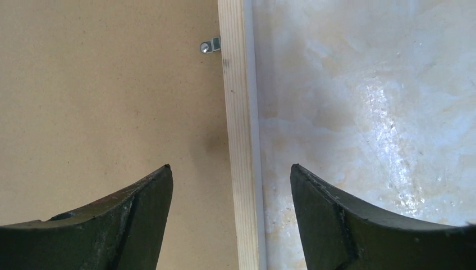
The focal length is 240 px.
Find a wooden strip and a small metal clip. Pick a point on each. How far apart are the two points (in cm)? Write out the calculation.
Wooden strip: at (235, 12), depth ≈ 15.0 cm
Small metal clip: at (210, 46), depth ≈ 16.3 cm
Difference across the image ≈ 2.3 cm
Depth difference = 16.3 - 15.0 = 1.3 cm
Straight-line distance = sqrt(difference across the image^2 + depth difference^2) = sqrt(2.3^2 + 1.3^2) = 2.6 cm
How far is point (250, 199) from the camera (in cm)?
16.3
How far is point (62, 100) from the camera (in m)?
0.217
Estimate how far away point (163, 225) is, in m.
0.127
